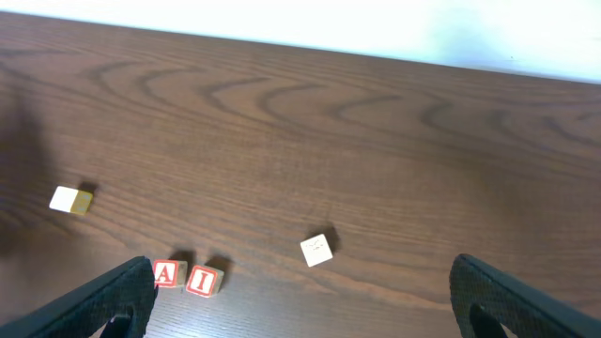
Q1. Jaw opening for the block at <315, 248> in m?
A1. 0.030

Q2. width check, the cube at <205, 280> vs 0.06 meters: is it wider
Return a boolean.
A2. false

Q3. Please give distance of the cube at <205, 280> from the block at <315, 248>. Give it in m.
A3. 0.137

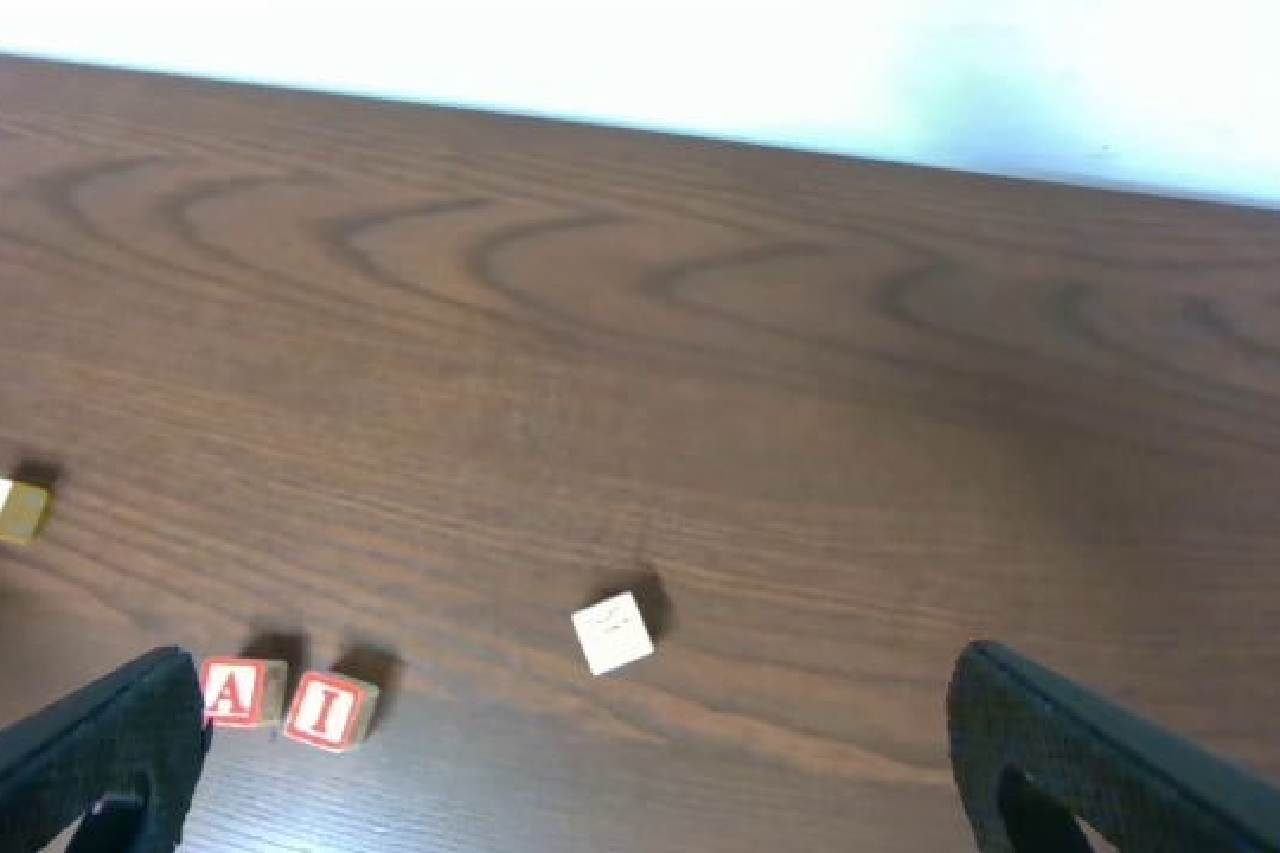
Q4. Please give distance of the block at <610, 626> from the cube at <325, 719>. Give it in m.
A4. 0.140

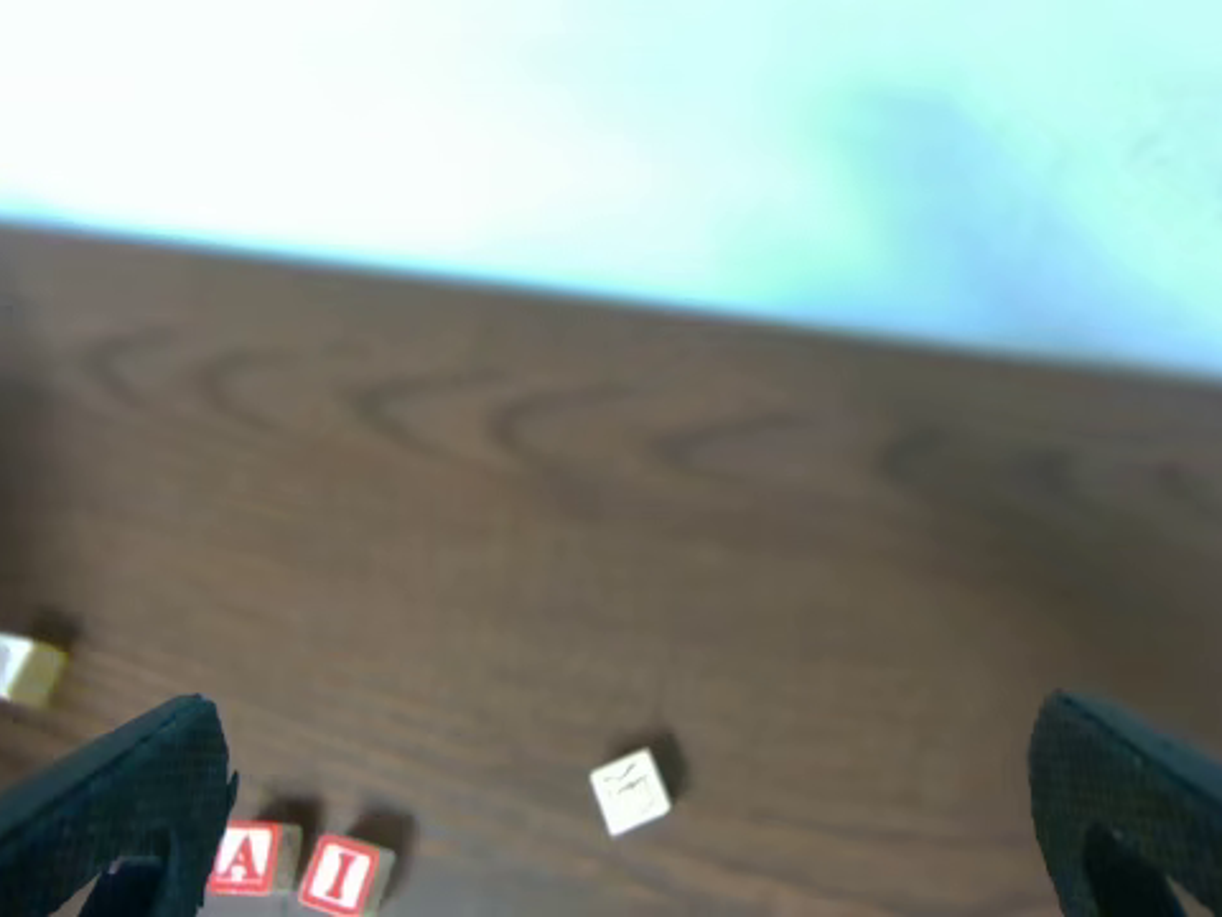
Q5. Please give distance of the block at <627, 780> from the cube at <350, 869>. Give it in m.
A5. 0.136

